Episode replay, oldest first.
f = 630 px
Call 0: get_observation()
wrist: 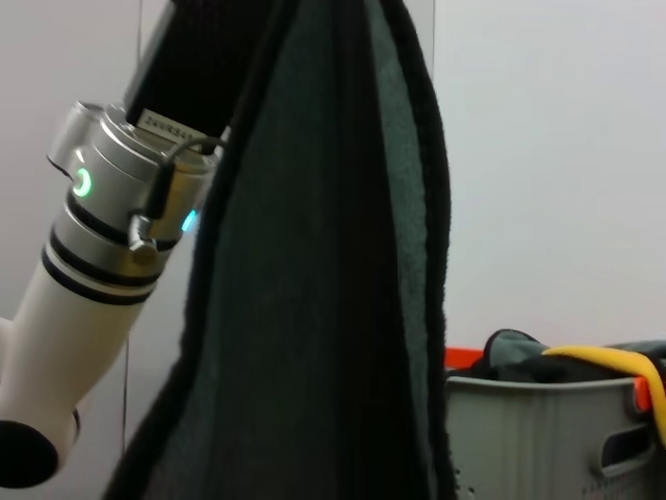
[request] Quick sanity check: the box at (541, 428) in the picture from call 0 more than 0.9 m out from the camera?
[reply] no
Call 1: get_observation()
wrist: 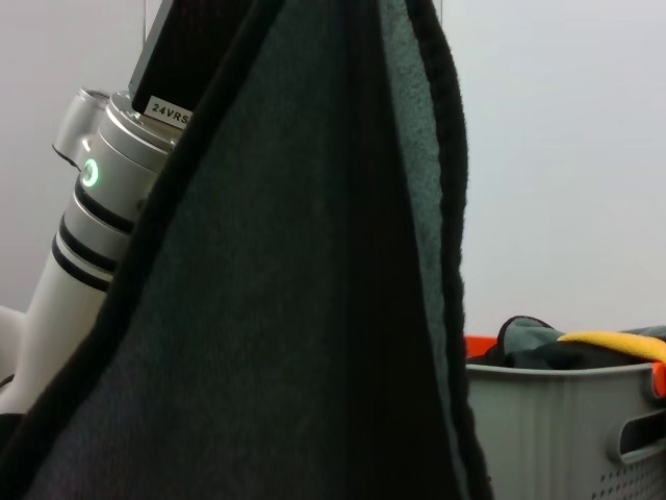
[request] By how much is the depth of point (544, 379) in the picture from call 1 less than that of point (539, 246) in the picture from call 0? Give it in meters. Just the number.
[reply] 0.325
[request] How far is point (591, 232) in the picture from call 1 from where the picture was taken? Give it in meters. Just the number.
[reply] 0.677
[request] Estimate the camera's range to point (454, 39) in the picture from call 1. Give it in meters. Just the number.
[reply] 0.888
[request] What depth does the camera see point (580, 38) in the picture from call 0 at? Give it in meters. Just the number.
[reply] 0.714
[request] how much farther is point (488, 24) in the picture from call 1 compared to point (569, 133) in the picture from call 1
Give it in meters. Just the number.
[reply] 0.122
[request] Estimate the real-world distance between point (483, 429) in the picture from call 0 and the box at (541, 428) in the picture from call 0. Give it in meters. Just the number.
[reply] 0.037
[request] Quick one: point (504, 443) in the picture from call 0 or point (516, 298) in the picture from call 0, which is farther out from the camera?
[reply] point (516, 298) in the picture from call 0
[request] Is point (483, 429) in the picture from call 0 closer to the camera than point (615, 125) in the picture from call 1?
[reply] yes
